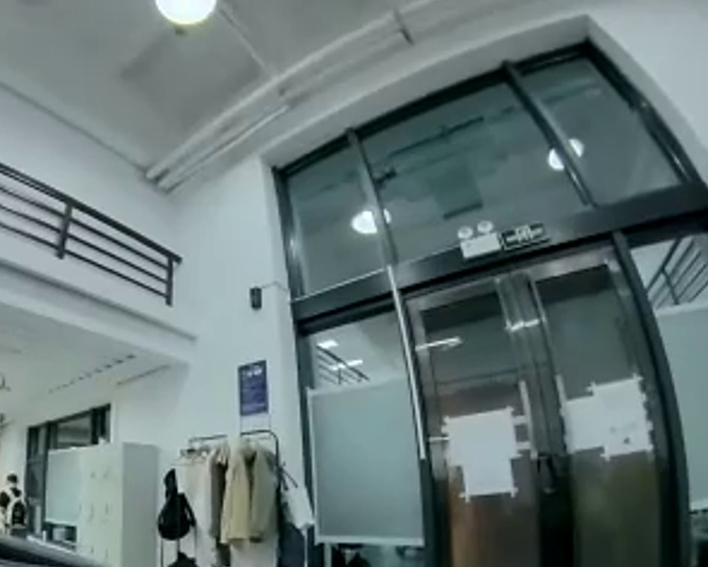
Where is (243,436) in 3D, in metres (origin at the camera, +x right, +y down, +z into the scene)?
(-0.783, 1.134, 2.504)

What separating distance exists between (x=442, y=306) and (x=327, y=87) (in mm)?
2493

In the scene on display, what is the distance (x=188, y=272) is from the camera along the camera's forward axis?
147.45 inches

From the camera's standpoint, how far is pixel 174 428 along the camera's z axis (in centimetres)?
296.0

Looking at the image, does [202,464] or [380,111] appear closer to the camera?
[202,464]

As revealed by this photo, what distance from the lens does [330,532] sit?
246.7 centimetres

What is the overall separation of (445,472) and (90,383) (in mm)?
4201

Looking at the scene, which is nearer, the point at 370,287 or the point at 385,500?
the point at 385,500

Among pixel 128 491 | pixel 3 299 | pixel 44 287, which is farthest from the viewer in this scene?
pixel 128 491

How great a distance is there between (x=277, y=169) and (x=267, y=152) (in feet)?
0.860

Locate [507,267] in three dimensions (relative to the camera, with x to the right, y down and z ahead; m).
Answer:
(1.120, -0.143, 2.878)

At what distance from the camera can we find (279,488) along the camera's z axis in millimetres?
2197

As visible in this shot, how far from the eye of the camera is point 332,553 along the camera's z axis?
2.438 meters

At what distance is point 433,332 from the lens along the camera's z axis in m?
2.875

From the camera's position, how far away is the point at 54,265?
2.084m

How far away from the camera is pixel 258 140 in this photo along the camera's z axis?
158.97 inches

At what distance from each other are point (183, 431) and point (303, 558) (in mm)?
1718

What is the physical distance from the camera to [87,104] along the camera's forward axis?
127.07 inches

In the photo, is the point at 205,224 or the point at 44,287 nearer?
the point at 44,287

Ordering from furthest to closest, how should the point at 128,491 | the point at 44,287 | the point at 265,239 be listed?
1. the point at 265,239
2. the point at 128,491
3. the point at 44,287

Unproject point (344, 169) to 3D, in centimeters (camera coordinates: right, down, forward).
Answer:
(-6.1, -116.2, 397.1)

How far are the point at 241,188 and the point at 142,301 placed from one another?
1.710 metres

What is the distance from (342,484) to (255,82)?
158.65 inches
